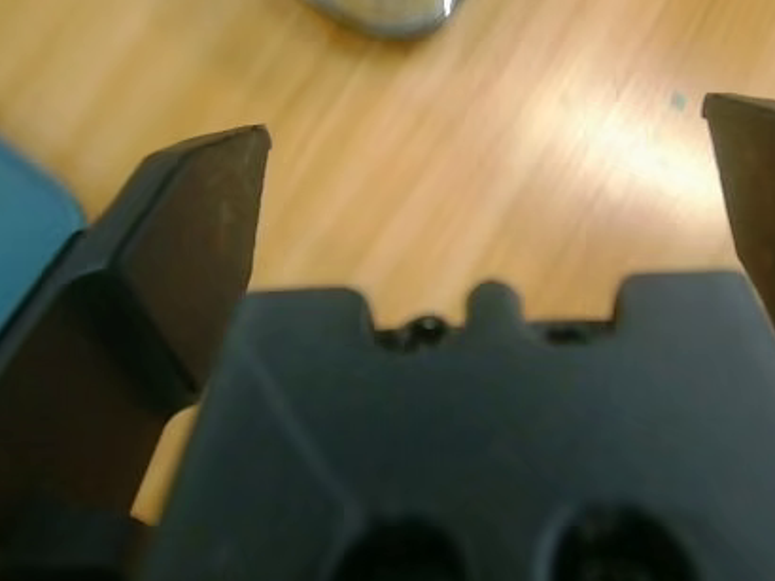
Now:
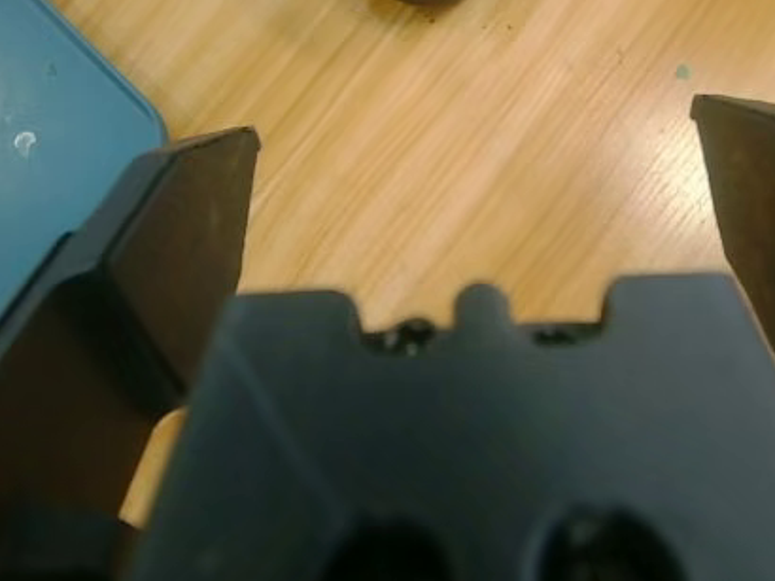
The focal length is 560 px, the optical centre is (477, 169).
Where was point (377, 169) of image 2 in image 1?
[363, 233]
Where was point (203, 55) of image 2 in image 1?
[122, 109]
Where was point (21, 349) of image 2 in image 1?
on the gripper
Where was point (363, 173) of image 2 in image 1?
[348, 239]
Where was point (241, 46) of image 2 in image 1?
[171, 95]
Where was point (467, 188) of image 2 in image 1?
[469, 245]
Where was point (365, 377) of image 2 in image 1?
on the gripper
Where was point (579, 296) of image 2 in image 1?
hidden
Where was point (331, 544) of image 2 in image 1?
on the gripper
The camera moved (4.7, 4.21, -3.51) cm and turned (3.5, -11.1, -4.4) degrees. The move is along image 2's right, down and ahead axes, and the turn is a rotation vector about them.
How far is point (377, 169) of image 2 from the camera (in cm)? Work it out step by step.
Same point in image 1: (363, 233)
Lens distortion: small
Without the rotation = (363, 233) rotated by (-3.5, 11.1, 4.4) degrees = (467, 262)
Disparity in y = 262 - 169 = 93 px
Pixels from centre = 262 - 169 = 93 px
Depth = (focal length * move down - pixels from centre * move ahead) / disparity = (560 * 4.21 - 93 * (-3.51)) / 93 = (2357.6 - (-326.43)) / 93 = 2684.03 / 93 = 28.9 cm
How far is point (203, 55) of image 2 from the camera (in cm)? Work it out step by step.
Same point in image 1: (122, 109)
Lens distortion: small
Without the rotation = (122, 109) rotated by (-3.5, 11.1, 4.4) degrees = (264, 127)
Disparity in y = 127 - 55 = 72 px
Pixels from centre = 127 - 169 = -42 px
Depth = (focal length * move down - pixels from centre * move ahead) / disparity = (560 * 4.21 - (-42) * (-3.51)) / 72 = (2357.6 - 147.42) / 72 = 2210.18 / 72 = 30.7 cm
